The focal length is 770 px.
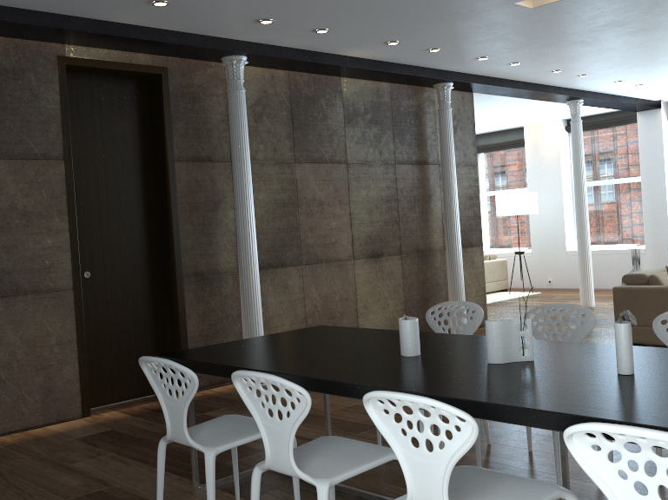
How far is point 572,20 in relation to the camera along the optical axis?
6711 mm

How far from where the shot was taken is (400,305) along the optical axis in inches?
336

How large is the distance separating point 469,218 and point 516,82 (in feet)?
5.76

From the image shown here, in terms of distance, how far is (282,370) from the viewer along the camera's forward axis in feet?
11.0

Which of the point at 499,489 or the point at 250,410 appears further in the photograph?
the point at 250,410

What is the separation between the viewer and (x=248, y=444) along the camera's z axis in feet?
16.0

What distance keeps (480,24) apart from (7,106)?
3.90m

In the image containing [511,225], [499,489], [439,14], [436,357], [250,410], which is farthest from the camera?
[511,225]

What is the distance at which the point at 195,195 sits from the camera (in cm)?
670

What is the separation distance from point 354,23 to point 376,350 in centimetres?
345

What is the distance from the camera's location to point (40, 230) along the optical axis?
5.74 m

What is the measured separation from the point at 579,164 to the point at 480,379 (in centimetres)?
857

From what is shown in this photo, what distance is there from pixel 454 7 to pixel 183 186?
8.80 ft

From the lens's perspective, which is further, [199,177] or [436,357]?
[199,177]

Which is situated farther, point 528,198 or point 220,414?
point 528,198

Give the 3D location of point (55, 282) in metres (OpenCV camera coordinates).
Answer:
(-2.12, 0.25, 5.81)

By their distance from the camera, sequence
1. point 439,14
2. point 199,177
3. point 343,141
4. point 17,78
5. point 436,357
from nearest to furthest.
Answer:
point 436,357
point 17,78
point 439,14
point 199,177
point 343,141

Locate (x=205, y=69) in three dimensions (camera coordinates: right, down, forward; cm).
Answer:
(-114, -161, 681)

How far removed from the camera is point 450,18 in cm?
635

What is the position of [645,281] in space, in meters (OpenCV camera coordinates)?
(3.01, 0.31, 7.52)

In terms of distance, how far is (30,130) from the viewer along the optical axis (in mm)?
5707

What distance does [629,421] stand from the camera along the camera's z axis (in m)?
2.19

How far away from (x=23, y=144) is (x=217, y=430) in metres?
3.21
